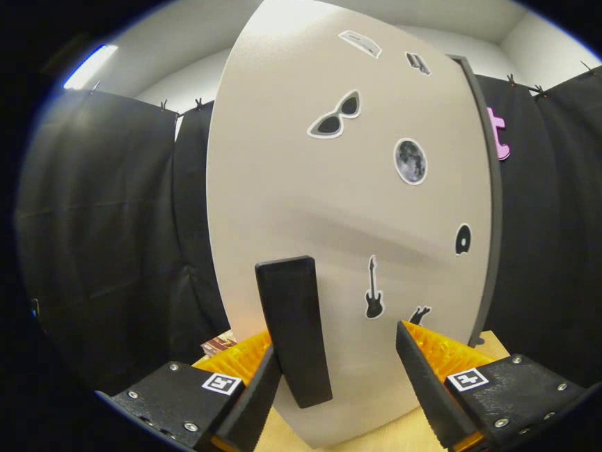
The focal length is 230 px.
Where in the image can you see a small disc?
(463, 239)

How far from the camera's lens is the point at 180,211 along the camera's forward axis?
104.6 centimetres

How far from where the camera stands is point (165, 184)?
1.019 m

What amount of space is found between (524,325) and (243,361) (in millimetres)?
1203

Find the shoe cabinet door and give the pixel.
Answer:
(339, 203)

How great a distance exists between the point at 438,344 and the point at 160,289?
117.6 cm

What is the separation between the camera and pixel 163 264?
97.0 cm

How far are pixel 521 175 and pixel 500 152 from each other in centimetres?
14.8

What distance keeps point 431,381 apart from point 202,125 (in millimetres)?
1370

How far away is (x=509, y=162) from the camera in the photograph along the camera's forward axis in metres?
0.592

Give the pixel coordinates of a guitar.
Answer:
(372, 296)

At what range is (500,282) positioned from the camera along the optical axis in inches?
24.68

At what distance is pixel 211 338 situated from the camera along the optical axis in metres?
1.046

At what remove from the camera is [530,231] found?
0.564m

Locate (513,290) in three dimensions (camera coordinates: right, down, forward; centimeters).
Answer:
(85.9, 31.1, 59.8)

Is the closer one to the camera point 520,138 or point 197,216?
point 520,138

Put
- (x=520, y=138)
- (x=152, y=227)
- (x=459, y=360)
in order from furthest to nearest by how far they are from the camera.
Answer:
1. (x=152, y=227)
2. (x=520, y=138)
3. (x=459, y=360)

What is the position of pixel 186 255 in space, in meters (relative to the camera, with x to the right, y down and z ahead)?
(-0.593, 0.165, 1.052)

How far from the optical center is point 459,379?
52mm

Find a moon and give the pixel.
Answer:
[410, 161]

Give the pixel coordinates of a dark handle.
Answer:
[295, 329]

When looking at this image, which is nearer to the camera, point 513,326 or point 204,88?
point 513,326
